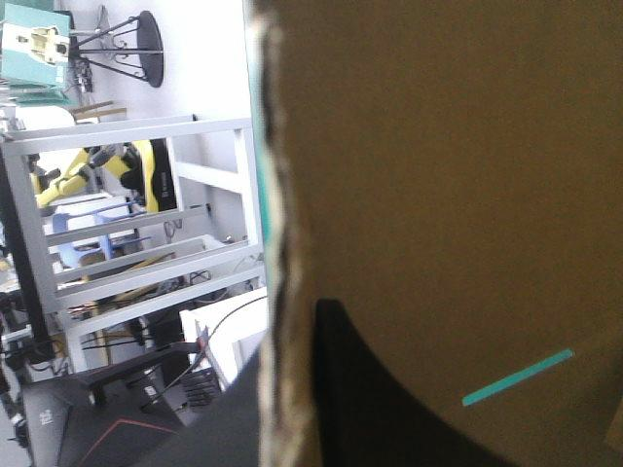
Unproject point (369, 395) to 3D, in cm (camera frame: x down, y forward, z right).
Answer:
(2.9, 7.6, 1.0)

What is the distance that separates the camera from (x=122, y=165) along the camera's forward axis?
412.7 cm

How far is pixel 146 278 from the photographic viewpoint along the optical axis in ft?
10.251

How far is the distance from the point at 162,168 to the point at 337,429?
426.3cm

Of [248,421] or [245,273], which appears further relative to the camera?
[245,273]

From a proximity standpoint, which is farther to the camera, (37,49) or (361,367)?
(37,49)

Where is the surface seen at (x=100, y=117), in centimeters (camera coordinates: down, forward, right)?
(-89.0, 466.9, -199.1)

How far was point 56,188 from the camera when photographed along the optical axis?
413.9cm

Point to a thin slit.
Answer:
(516, 377)

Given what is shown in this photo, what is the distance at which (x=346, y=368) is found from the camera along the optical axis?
0.278 feet

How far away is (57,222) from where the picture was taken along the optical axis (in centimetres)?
409.2

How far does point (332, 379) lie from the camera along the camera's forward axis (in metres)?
0.081

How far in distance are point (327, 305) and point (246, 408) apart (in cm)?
4.3

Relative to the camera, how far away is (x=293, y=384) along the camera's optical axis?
3.18 inches

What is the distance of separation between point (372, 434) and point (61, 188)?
180.79 inches

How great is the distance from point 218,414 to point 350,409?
2.0cm

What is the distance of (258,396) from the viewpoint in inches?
3.00
